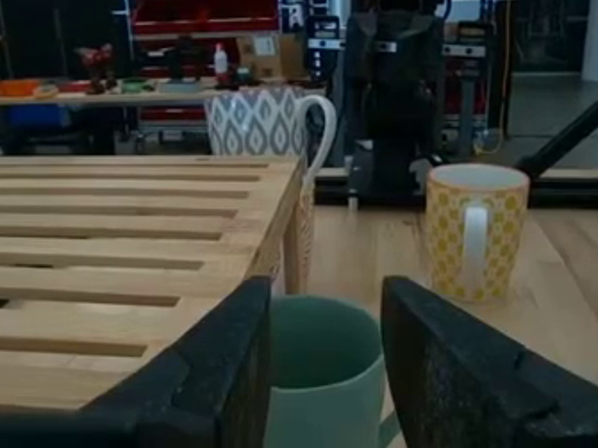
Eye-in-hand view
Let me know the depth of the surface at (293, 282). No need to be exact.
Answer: 14 in
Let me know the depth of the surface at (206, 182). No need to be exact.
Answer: 12 in
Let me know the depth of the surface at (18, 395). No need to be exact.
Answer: 5 in
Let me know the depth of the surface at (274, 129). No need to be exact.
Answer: 18 in
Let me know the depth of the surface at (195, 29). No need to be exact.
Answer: 156 in
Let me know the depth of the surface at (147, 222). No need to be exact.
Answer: 10 in
